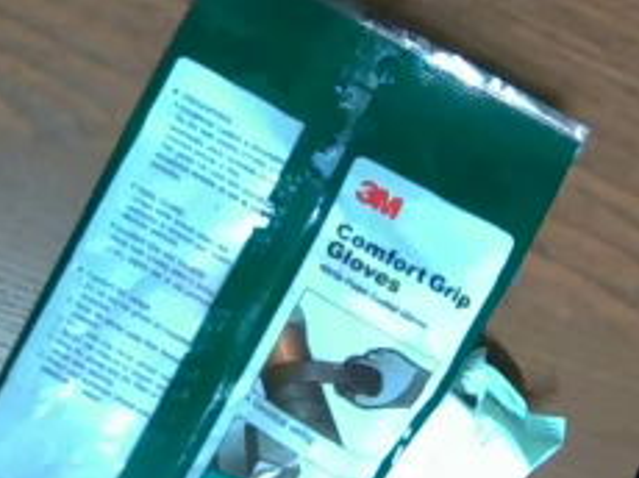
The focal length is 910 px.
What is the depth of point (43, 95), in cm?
31.5
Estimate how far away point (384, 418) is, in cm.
29.2
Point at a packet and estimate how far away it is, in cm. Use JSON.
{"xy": [334, 176], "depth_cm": 29.9}
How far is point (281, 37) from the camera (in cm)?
30.8
